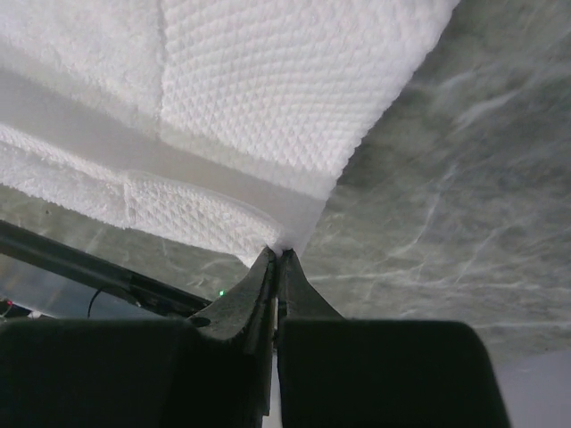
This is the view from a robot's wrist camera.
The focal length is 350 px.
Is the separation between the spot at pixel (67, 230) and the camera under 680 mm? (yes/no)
Yes.

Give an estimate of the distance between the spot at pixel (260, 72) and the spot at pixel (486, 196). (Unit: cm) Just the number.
11.5

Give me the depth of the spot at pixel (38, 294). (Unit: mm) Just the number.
634

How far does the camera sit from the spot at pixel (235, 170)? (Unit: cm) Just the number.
14.2

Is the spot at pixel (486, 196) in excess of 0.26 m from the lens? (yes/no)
No.

